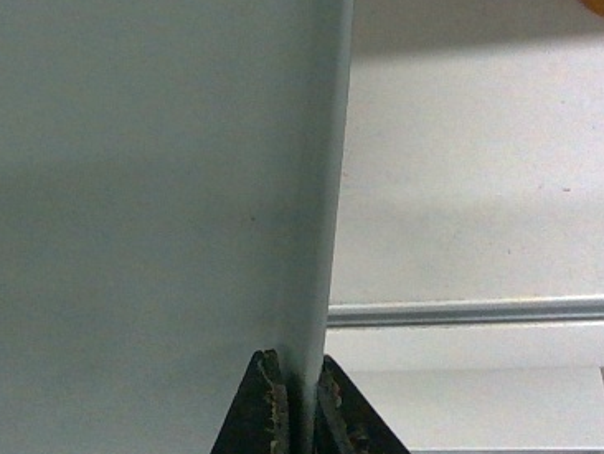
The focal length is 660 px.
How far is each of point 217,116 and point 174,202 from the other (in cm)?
1.9

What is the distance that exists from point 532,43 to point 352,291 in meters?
0.15

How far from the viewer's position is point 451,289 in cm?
25.6

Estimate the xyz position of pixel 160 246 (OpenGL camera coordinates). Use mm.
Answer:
(-25, -4, -117)

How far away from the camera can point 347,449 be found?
3.05 inches

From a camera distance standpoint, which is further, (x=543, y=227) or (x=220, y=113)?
(x=543, y=227)

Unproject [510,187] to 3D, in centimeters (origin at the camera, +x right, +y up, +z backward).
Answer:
(8.1, 1.6, -27.2)

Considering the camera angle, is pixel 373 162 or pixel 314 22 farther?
pixel 373 162

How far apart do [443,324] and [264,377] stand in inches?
7.15

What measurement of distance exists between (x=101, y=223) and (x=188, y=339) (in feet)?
0.10

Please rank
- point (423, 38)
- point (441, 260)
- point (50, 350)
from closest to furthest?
1. point (50, 350)
2. point (441, 260)
3. point (423, 38)

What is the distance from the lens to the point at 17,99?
0.14 m

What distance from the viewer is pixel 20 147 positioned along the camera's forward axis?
0.427 feet

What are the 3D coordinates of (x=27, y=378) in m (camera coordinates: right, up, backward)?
(-0.048, -0.027, -0.112)

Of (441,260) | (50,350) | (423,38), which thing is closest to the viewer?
(50,350)

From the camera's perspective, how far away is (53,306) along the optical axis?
116 millimetres

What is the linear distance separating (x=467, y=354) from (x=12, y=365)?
0.648 ft

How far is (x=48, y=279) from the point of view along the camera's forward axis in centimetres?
11.9

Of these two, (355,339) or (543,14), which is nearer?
(355,339)

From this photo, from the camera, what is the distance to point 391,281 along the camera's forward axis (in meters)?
0.26

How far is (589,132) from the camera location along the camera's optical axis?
28.8cm

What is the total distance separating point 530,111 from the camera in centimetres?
29.5

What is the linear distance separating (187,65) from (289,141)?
2.8 cm
